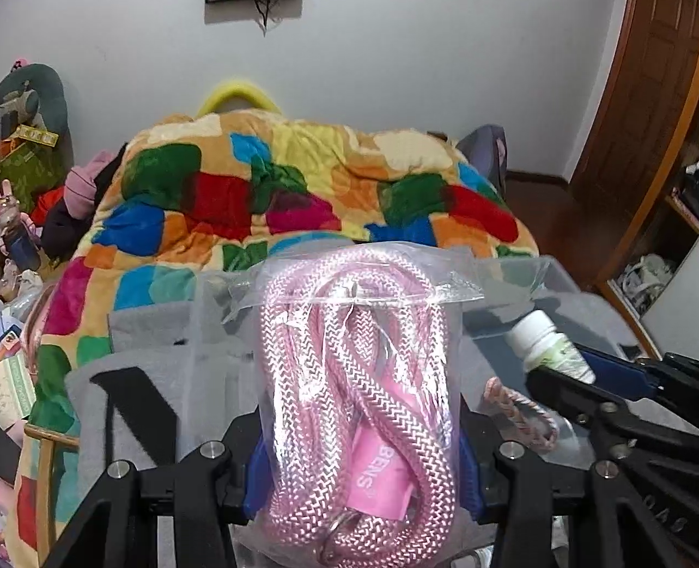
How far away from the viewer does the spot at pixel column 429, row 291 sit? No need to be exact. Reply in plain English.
The spot at pixel column 429, row 291 sits 5 in from the camera.

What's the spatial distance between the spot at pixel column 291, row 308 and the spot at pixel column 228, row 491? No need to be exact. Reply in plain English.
A string stretched from the spot at pixel column 291, row 308 to the spot at pixel column 228, row 491 would measure 2 in.

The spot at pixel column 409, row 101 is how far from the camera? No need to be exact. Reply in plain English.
Along the camera's viewing axis, the spot at pixel column 409, row 101 is 59 in out.

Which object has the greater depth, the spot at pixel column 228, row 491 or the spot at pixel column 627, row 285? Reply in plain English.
As for the spot at pixel column 228, row 491 and the spot at pixel column 627, row 285, the farther away is the spot at pixel column 627, row 285.

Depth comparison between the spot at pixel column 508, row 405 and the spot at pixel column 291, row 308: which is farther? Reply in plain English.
As for the spot at pixel column 508, row 405 and the spot at pixel column 291, row 308, the farther away is the spot at pixel column 508, row 405.

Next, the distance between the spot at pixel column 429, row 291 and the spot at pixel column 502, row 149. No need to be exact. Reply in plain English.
Going straight from the spot at pixel column 429, row 291 to the spot at pixel column 502, row 149 covers 68 in.

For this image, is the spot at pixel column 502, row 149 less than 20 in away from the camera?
no

